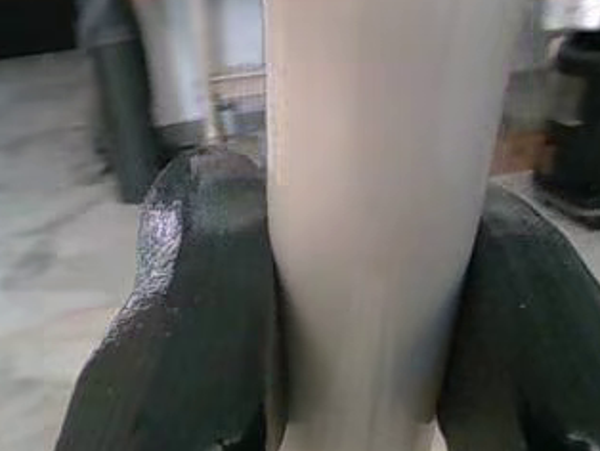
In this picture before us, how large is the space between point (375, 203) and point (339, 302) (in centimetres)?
1.2

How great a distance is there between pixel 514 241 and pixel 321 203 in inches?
0.87

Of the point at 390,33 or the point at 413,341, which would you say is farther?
the point at 413,341

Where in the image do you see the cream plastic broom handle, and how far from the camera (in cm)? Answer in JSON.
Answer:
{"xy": [348, 155], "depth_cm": 6.5}

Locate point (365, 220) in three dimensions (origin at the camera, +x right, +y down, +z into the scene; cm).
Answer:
(0.6, -0.1, 6.8)

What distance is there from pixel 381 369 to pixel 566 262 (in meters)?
0.02

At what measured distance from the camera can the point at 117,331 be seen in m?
0.07

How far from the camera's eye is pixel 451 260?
74mm

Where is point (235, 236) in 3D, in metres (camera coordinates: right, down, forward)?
(-0.006, 0.001, 0.075)

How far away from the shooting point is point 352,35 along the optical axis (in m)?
0.06

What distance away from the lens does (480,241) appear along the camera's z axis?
0.262 ft

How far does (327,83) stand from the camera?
6.2 cm

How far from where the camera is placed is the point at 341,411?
0.281 feet

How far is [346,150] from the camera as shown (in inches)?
2.55

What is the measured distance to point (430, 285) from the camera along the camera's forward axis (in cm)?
7.5
